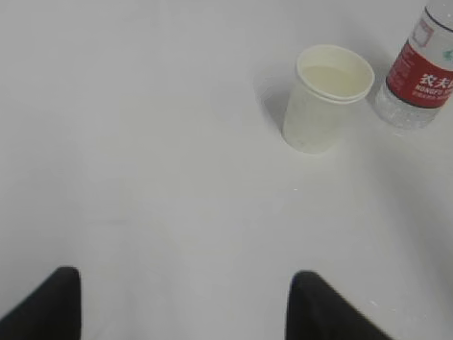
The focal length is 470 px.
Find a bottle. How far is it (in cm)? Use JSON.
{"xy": [434, 62], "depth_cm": 43.0}
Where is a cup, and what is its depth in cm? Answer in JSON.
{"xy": [324, 99], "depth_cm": 39.9}
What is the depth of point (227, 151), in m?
0.457
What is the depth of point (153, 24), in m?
0.583
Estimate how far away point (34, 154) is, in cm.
43.7
